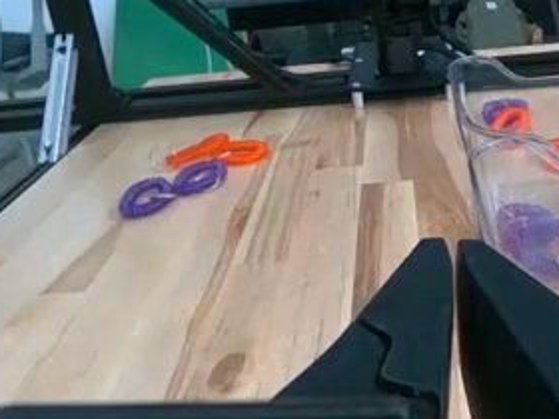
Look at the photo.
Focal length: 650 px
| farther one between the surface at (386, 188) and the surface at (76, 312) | The surface at (386, 188) |
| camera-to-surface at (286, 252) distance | 46.9 cm |
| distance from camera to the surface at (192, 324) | 41.4 cm |
